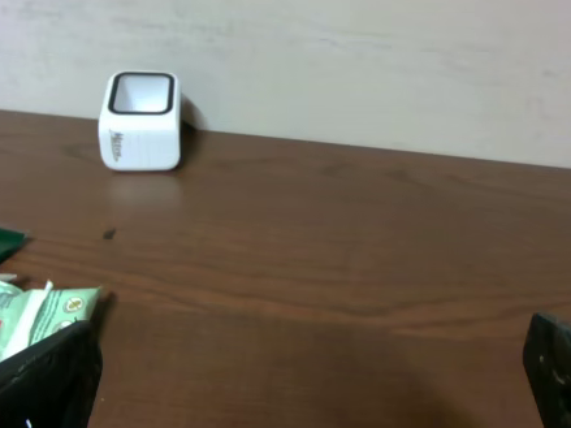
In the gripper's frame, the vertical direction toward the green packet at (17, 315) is down.
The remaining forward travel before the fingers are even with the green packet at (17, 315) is 0.14 m.
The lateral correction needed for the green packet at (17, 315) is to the left.
